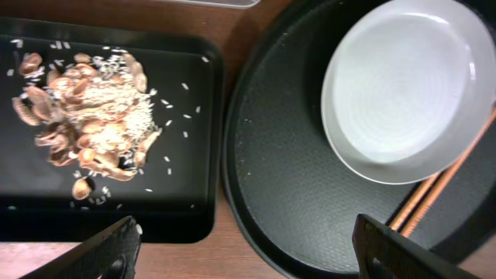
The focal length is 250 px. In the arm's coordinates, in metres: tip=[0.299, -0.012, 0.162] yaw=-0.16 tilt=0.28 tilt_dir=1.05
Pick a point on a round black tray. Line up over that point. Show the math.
Round black tray: pixel (298, 197)
Where the gripper would land: (231, 143)
Error right in the image ≈ 0.076 m
Error up in the image ≈ -0.066 m
Image right, in the arm's axes = (cos(yaw), sin(yaw)) = (cos(-0.16), sin(-0.16)) = (0.987, -0.159)
Image up, in the arm's axes = (-sin(yaw), cos(yaw)) = (0.159, 0.987)
Move = error right * image right + error up * image up = 0.076 * (0.987, -0.159) + (-0.066) * (0.159, 0.987) = (0.065, -0.077) m
Goal = tip + move = (0.299, -0.012) + (0.065, -0.077) = (0.364, -0.089) m
Distance to move = sqrt(0.065^2 + (-0.077)^2) = 0.101 m
Lined up already (within 0.02 m)? 0.101 >= 0.02, so no
